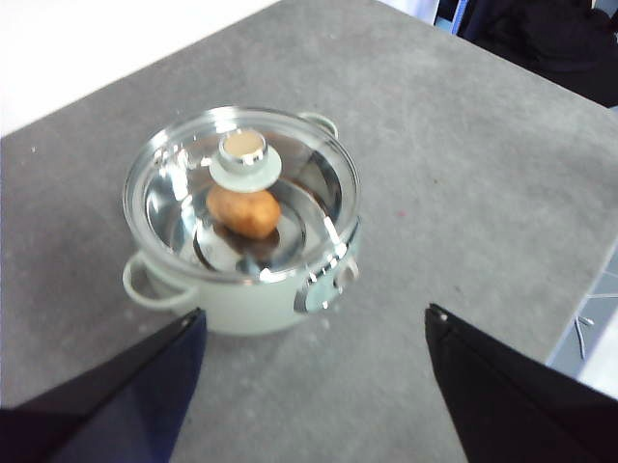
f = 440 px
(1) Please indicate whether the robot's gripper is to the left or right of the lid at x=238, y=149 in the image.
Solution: right
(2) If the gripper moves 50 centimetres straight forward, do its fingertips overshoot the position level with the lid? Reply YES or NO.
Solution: YES
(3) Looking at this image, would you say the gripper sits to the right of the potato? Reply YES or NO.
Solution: YES
